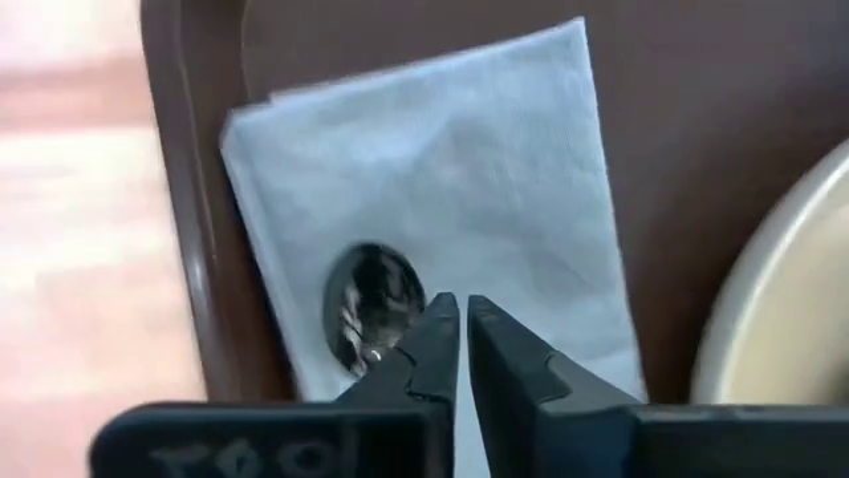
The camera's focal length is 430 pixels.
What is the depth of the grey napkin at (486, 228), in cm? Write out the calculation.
Real size: about 12.2 cm
Edges: (261, 265), (610, 208)
Size in the image = sqrt((610 - 261)^2 + (265 - 208)^2) = 354 px
Depth = focal length * real size / size in the image = 430 * 12.2 / 354 = 14.8 cm
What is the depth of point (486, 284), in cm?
14.9
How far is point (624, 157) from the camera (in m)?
0.160
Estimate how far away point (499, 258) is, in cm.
14.8
